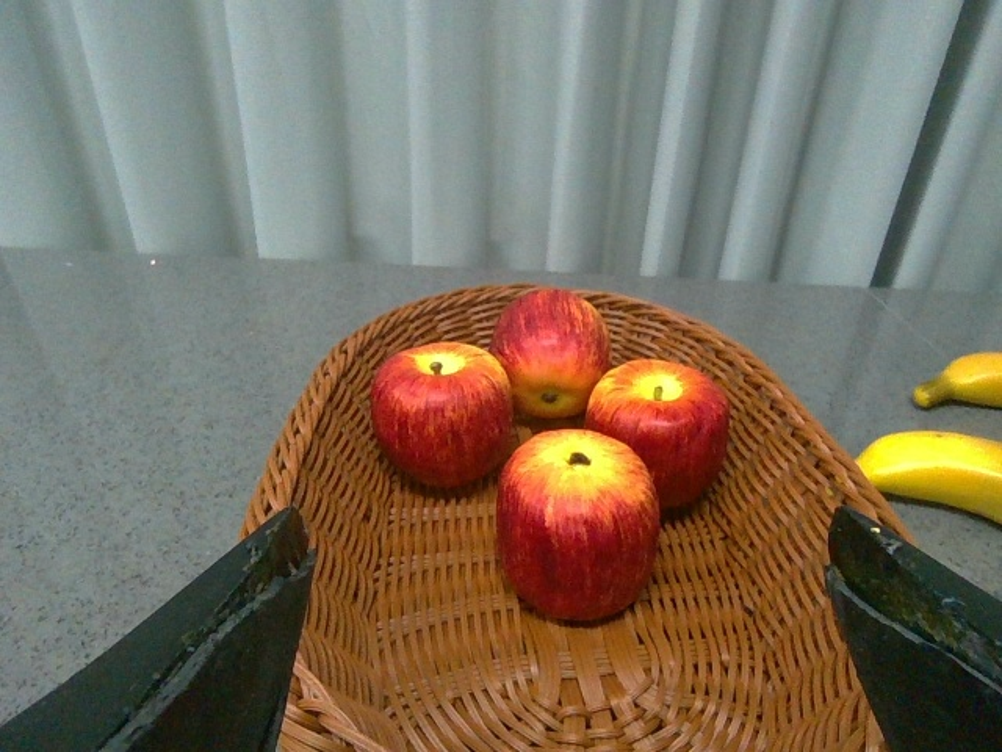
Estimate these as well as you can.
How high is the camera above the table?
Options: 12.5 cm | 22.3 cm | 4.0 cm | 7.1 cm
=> 22.3 cm
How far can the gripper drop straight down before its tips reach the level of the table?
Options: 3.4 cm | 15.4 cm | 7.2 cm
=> 15.4 cm
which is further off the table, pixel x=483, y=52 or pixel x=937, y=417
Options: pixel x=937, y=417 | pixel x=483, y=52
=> pixel x=483, y=52
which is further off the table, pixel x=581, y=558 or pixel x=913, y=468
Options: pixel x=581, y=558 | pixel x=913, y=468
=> pixel x=581, y=558
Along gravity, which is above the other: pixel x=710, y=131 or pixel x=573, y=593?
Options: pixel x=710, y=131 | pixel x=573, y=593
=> pixel x=710, y=131
